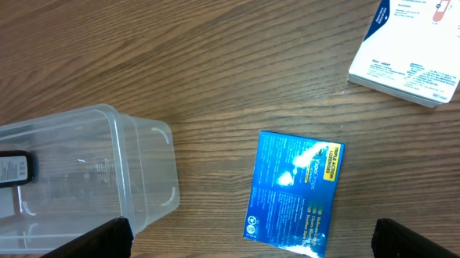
The fingertips would draw level with the blue box at (x=298, y=161) after a forward move of 13.9 centimeters.
Lining up the fingers on the white box at (x=417, y=47) means moving them 13.4 centimeters to the right and 5.5 centimeters up.
With respect to the gripper tips, the lateral displacement of the blue box at (x=298, y=161) is 4.7 centimeters to the right.
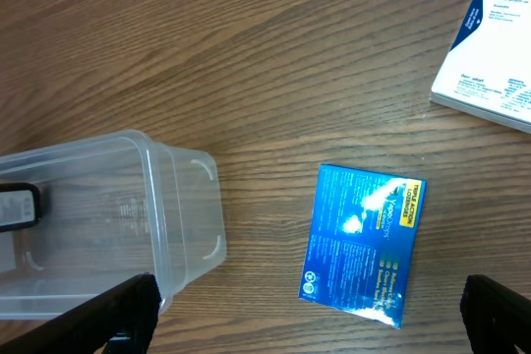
The fingertips would draw level with the white box at (x=517, y=57) after a forward move of 14.3 centimeters.
Lining up the fingers on the white box at (x=517, y=57) means moving them 13.4 centimeters to the right and 5.6 centimeters up.
With respect to the gripper tips, the lateral displacement of the blue box at (x=369, y=202) is 4.7 centimeters to the right.
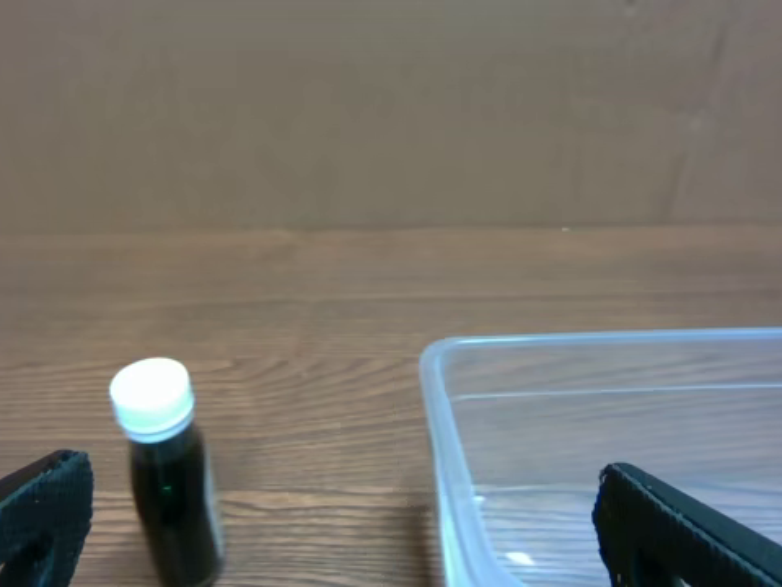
The fingertips would draw level with the white cap at (x=150, y=388) after a forward move of 10.0 centimeters.
With respect to the gripper tips, the lateral displacement of the white cap at (x=150, y=388) is 7.5 centimeters to the left.
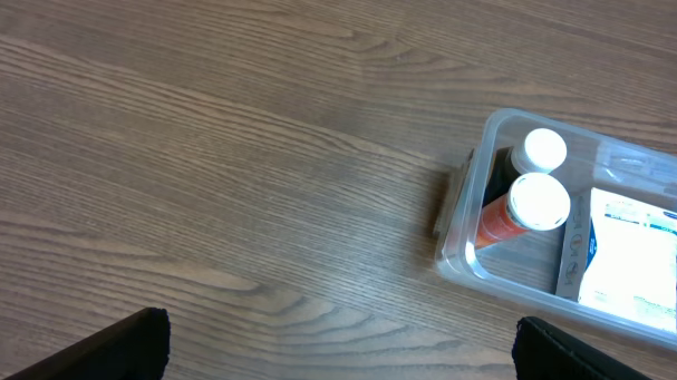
The fingertips would draw level with the white box at (x=622, y=233) after a forward move of 19.6 centimeters.
With respect to the gripper tips, the lateral displacement of the white box at (x=622, y=233) is 24.3 centimeters to the right.
